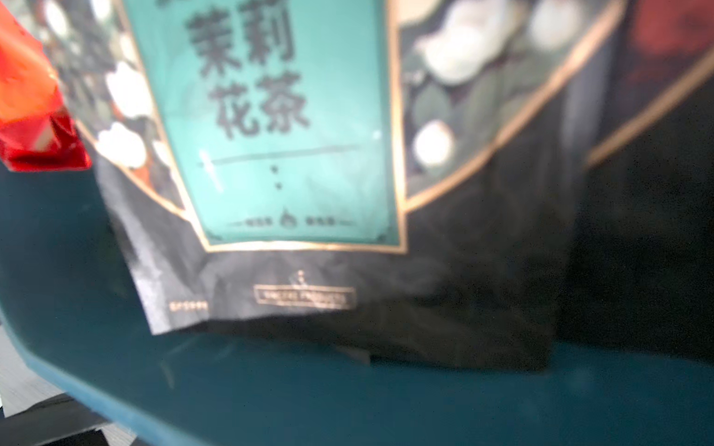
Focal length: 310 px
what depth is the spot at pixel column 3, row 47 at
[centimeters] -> 8.0
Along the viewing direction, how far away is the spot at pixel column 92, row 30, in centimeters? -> 4.7
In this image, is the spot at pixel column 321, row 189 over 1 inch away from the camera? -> yes
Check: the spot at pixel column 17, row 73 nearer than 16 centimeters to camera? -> yes
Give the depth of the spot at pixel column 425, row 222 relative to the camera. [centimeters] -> 4.6
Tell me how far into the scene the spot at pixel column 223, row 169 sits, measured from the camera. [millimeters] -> 50
